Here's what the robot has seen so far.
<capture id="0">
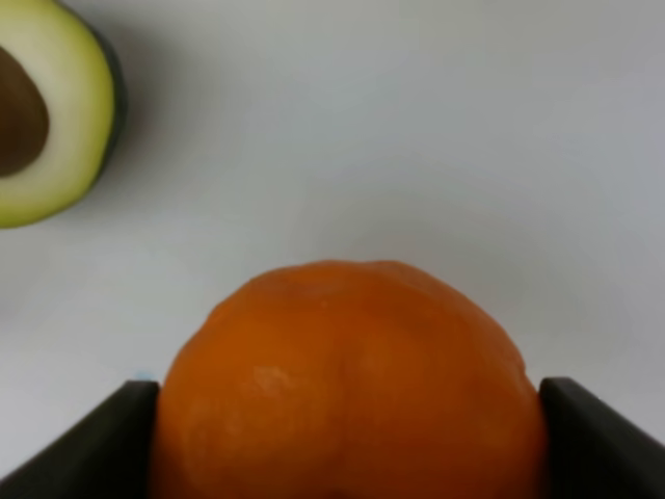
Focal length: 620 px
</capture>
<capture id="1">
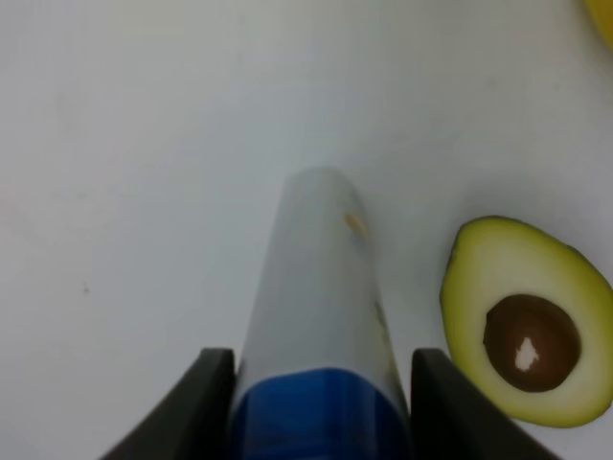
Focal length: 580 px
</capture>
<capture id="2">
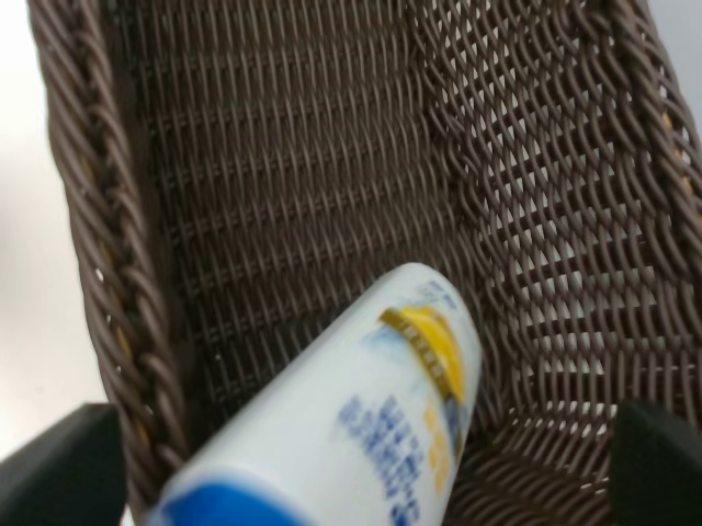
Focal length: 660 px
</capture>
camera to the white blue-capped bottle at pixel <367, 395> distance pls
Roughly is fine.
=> about 176 millimetres
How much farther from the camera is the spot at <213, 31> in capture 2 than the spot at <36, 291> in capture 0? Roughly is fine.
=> 78 millimetres
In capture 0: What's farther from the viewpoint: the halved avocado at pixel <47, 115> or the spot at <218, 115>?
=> the spot at <218, 115>
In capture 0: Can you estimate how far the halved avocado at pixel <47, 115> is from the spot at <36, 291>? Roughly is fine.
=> about 80 millimetres
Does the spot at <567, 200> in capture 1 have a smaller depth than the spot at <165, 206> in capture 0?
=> no
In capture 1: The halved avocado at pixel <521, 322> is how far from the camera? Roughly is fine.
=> about 216 millimetres
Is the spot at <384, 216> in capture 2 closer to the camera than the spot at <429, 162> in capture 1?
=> no
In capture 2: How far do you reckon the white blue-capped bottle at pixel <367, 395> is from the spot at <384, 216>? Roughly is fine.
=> about 148 millimetres
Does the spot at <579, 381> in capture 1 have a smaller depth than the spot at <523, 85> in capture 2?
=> yes
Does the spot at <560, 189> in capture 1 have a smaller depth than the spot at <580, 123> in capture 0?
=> no
